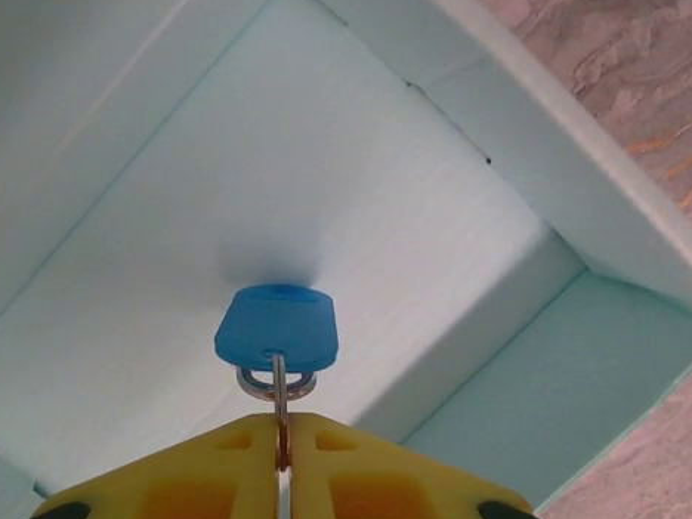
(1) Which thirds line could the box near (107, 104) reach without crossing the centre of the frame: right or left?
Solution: Left
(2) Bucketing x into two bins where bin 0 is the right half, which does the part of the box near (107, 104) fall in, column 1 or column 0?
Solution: Column 1
